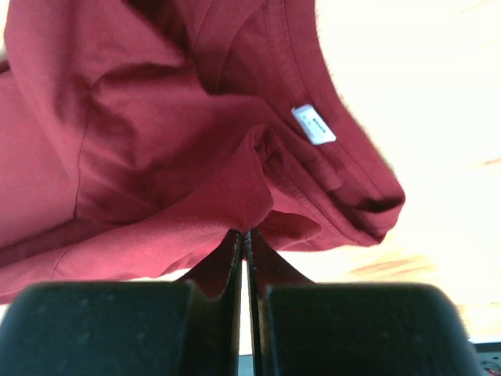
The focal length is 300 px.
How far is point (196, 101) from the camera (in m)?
0.18
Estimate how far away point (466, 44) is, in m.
0.15
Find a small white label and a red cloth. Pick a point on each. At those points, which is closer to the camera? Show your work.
Small white label: pixel (314, 125), depth ≈ 17.9 cm
Red cloth: pixel (152, 139), depth ≈ 20.8 cm
Depths: 17.9 < 20.8
Answer: small white label
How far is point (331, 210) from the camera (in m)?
0.22
